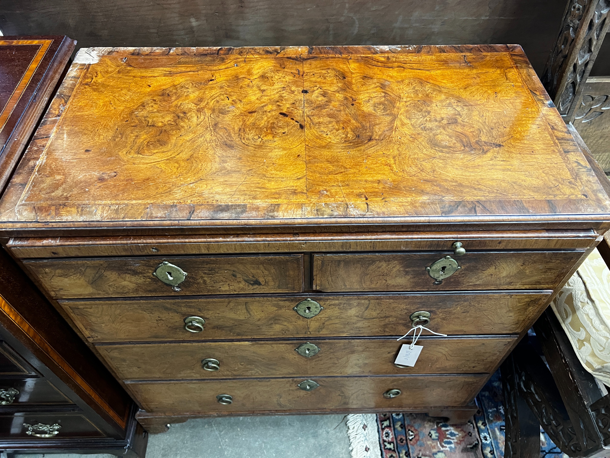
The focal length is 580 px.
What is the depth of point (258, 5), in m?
1.265
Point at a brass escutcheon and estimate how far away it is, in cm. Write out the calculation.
Position in the image: (443, 269)
Opposite edges: (430, 276), (457, 261)
Size in pixels = sqrt((457 - 430)^2 + (276 - 261)^2) = 31 px
Physical size ≈ 5.2 cm
Depth = focal length * physical size / size in pixels = 580 * 5.2 / 31 = 97.3 cm
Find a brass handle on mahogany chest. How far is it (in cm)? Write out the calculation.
Position in the image: (42, 430)
Opposite edges: (25, 431), (60, 429)
Size in pixels = sqrt((60 - 25)^2 + (431 - 429)^2) = 35 px
Physical size ≈ 8.0 cm
Depth = focal length * physical size / size in pixels = 580 * 8.0 / 35 = 132.6 cm
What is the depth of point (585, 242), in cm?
95.8
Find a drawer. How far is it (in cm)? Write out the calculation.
Position in the image: (293, 323)
Opposite edges: (74, 320), (542, 309)
Size in pixels = sqrt((542 - 74)^2 + (320 - 309)^2) = 468 px
Physical size ≈ 88.2 cm
Depth = focal length * physical size / size in pixels = 580 * 88.2 / 468 = 109.3 cm
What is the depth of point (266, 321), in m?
1.105
